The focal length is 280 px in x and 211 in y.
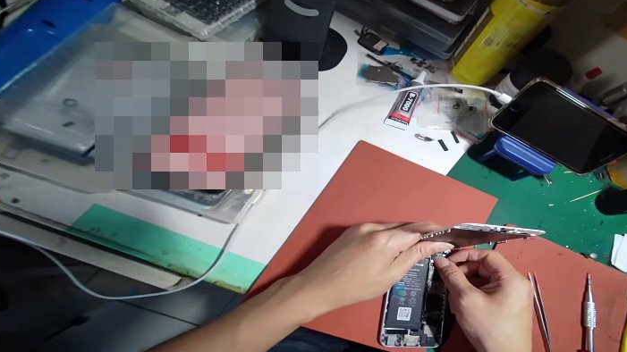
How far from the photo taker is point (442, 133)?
0.345 metres

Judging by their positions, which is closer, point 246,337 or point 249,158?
point 246,337

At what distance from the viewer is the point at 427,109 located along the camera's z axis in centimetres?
35.7

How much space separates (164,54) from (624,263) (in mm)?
591

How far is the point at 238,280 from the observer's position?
274 mm

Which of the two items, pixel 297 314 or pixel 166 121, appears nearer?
pixel 297 314

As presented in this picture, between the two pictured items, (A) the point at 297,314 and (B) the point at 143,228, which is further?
(B) the point at 143,228

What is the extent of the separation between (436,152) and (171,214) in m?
0.294

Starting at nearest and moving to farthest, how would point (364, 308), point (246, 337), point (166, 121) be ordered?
point (246, 337)
point (364, 308)
point (166, 121)

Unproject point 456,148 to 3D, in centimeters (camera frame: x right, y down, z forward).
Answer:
(17.8, -4.7, 33.8)

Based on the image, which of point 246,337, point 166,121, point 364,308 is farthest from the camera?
point 166,121

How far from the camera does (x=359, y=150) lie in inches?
12.86

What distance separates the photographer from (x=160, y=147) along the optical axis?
0.294 m

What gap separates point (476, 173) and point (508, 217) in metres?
0.082

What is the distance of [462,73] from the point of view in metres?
0.369

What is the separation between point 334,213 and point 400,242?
10.5cm

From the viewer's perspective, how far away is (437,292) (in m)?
0.255

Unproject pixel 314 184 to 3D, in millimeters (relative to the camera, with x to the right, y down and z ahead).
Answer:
(4, 13, 310)

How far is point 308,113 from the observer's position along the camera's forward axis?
0.299 metres

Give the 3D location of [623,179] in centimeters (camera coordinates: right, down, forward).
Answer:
(42.3, -0.3, 31.2)

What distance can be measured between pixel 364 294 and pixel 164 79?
0.295m

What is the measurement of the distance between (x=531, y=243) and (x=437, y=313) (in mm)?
164

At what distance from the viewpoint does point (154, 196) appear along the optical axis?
287 millimetres
